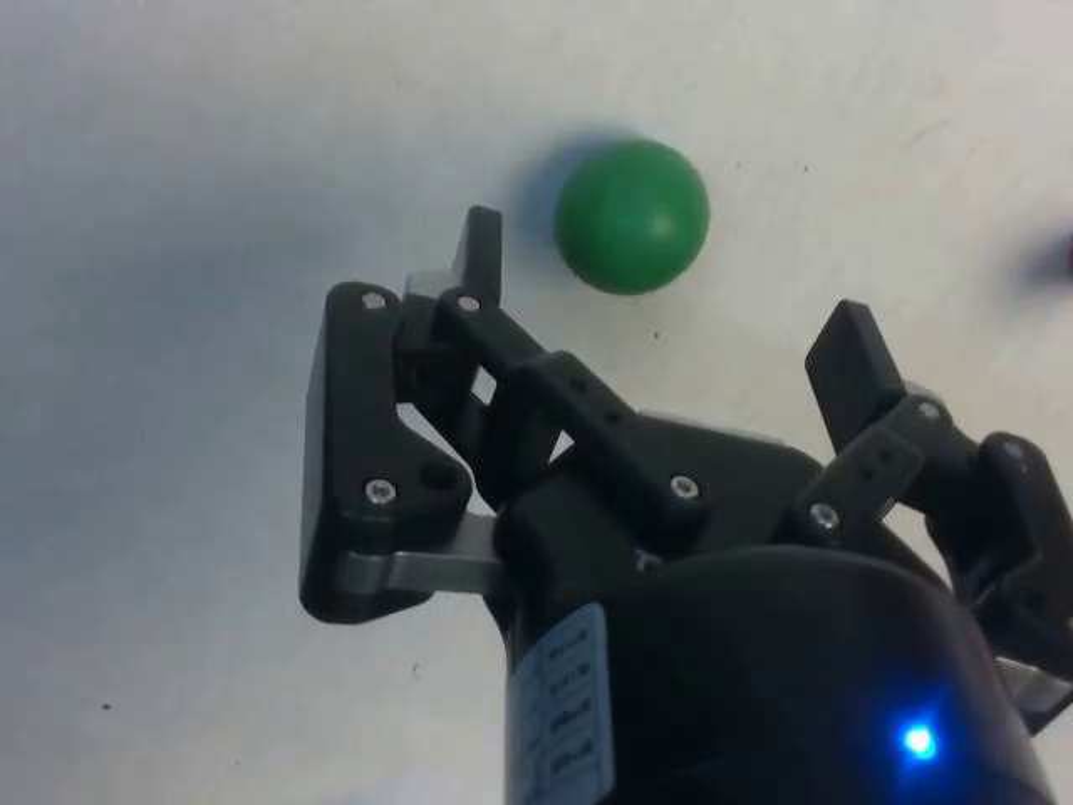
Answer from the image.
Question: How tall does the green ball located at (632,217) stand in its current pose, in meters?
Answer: 0.042

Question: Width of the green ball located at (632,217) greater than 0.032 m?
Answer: yes

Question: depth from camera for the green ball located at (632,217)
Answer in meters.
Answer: 0.275

